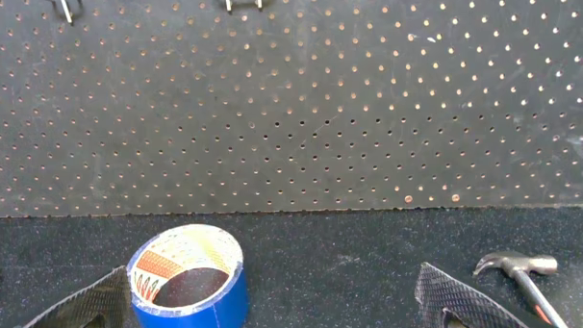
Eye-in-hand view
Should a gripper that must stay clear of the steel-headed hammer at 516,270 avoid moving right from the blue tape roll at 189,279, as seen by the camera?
yes

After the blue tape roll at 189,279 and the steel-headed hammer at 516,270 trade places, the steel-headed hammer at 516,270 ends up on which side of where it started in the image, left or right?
left

